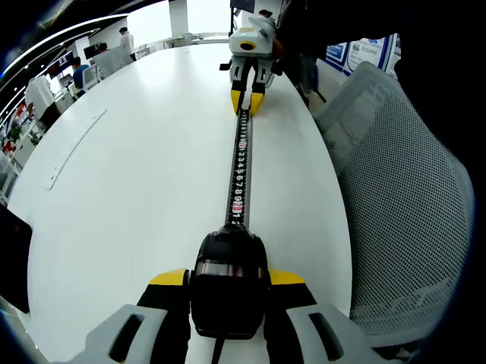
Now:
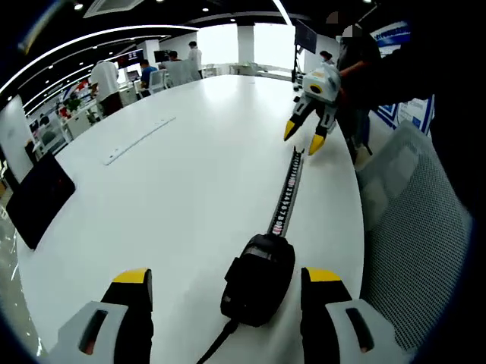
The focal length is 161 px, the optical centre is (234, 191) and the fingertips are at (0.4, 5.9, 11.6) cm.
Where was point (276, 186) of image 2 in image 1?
[226, 155]
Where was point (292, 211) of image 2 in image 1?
[251, 178]
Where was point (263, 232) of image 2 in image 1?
[217, 225]
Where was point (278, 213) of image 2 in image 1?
[234, 186]
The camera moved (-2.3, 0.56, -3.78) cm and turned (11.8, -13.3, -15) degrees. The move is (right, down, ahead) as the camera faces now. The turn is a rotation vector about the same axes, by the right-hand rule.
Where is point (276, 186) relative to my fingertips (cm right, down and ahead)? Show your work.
Match in image 1: (226, 155)
Lens distortion: small
With the camera's turn undone = (226, 155) rotated by (-11.8, 13.3, 15) degrees = (268, 192)
Disparity in x = 268 - 276 = -8 px, too small to triangulate
Depth ≈ 27.5 cm
Right of the camera = (x - centre x) × depth / focal length = (276 - 234) × 27.5 / 161 = 7.2 cm
Down from the camera = (y - centre y) × depth / focal length = (186 - 191) × 27.5 / 161 = -0.9 cm
From the fingertips = (right, down, depth) - fingertips = (7.2, -0.9, 27.5) - (0.4, 5.9, 11.6) = (6.8, -6.8, 15.9) cm
Is that point where the fingertips would close? no
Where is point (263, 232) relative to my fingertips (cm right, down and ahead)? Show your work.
Match in image 1: (217, 225)
Lens distortion: too large to triangulate
Depth ≈ 21.5 cm
Right of the camera = (x - centre x) × depth / focal length = (263 - 234) × 21.5 / 161 = 3.9 cm
Down from the camera = (y - centre y) × depth / focal length = (232 - 191) × 21.5 / 161 = 5.5 cm
From the fingertips = (right, down, depth) - fingertips = (3.9, 5.5, 21.5) - (0.4, 5.9, 11.6) = (3.5, -0.4, 9.9) cm
Is that point where the fingertips would close? no
